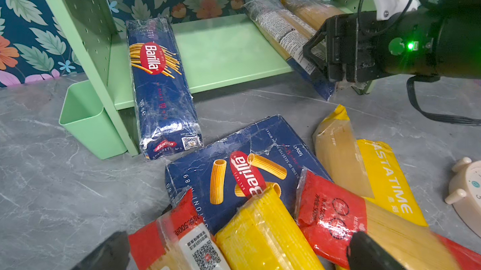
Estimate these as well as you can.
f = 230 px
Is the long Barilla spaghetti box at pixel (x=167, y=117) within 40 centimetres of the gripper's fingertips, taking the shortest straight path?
yes
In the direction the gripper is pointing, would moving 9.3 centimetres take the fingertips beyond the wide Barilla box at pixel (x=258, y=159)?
no
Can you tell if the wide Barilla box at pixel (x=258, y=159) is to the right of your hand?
yes
